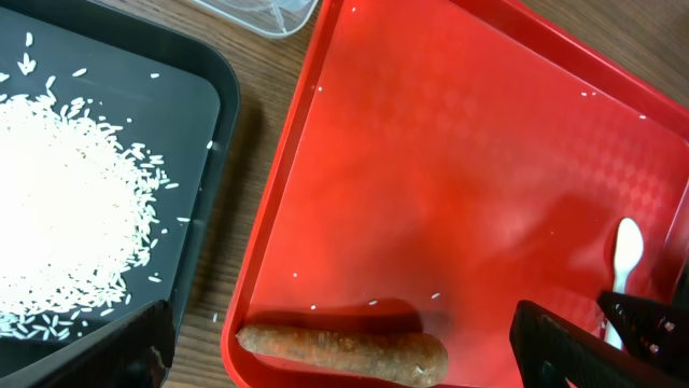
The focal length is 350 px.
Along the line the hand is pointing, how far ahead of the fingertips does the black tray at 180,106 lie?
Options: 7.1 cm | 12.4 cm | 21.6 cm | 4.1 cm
12.4 cm
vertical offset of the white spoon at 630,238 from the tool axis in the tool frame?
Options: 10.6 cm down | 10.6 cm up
10.6 cm down
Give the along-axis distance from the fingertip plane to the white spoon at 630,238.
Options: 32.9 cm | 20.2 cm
20.2 cm
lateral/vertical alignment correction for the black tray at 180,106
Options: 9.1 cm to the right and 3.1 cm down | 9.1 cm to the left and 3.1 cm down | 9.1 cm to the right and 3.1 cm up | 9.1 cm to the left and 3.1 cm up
9.1 cm to the left and 3.1 cm up
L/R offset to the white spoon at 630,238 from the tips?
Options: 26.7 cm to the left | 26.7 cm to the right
26.7 cm to the right
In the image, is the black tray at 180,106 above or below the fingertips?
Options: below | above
above
